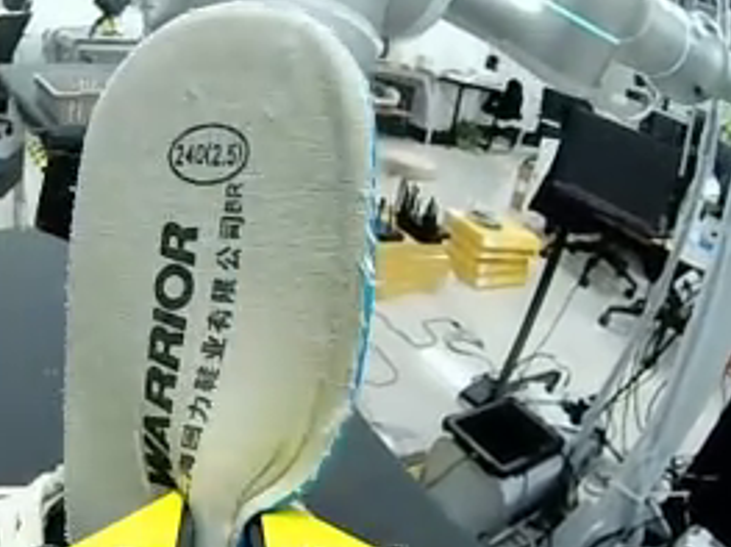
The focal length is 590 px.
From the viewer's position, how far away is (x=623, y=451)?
4.363ft

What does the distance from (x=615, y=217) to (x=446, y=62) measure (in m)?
5.17

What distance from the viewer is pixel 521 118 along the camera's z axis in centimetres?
671.3

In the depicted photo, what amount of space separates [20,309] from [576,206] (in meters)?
1.52

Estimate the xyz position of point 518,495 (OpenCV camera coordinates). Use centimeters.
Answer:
(34.1, 45.7, 115.7)

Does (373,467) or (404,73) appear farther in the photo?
(404,73)

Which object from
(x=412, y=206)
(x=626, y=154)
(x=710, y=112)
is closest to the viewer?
(x=710, y=112)

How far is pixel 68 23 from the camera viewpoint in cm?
393.3

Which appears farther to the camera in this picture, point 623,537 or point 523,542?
point 523,542

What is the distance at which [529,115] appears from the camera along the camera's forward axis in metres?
6.76

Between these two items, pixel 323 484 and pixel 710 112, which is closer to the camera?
pixel 323 484

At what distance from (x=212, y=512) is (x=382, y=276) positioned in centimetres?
239.4

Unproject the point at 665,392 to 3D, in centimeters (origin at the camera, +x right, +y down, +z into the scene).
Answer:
(56.9, 21.0, 97.7)

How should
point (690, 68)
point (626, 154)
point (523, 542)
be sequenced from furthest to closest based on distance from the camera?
1. point (626, 154)
2. point (523, 542)
3. point (690, 68)

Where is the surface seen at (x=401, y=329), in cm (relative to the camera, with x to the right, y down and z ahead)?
(14.8, 22.1, 236.4)

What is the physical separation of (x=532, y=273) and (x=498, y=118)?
3.82 metres

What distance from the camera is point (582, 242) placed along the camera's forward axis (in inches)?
145.17

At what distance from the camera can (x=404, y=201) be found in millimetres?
2733

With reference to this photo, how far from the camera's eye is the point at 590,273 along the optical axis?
3.55 m

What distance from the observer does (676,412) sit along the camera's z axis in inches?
37.93

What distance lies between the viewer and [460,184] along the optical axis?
179.77 inches

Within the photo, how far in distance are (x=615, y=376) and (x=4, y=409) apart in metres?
1.13

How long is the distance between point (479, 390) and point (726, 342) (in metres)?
1.19
